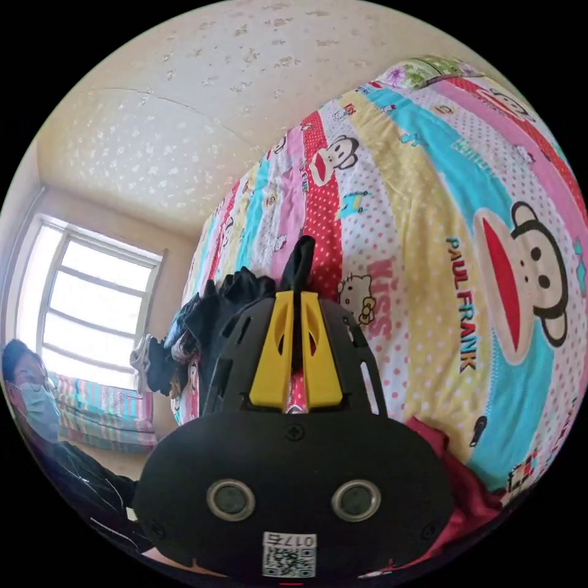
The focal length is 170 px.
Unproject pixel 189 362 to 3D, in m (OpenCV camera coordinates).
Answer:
(-0.583, 0.347, 0.823)

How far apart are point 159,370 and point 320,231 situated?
1104 millimetres

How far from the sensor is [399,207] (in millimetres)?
241

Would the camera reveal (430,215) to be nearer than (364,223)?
Yes

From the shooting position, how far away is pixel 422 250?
205mm

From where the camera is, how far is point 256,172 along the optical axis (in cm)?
81.7

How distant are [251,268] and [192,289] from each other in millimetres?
854

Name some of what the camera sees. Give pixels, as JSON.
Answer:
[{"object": "black long sleeve", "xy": [300, 257]}, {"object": "window", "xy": [91, 306]}, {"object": "person", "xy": [43, 404]}]

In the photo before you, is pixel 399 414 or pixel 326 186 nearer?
pixel 399 414

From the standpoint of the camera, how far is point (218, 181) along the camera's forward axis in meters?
1.049

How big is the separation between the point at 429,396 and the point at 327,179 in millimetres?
522

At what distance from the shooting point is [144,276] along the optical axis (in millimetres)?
1601

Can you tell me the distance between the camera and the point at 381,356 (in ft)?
0.712

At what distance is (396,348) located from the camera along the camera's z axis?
0.676ft

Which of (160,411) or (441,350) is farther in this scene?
(160,411)

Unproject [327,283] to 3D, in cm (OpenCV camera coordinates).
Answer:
(6.4, -3.0, 31.5)

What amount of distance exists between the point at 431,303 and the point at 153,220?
2.295m

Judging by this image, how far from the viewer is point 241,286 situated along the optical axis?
1.695 feet
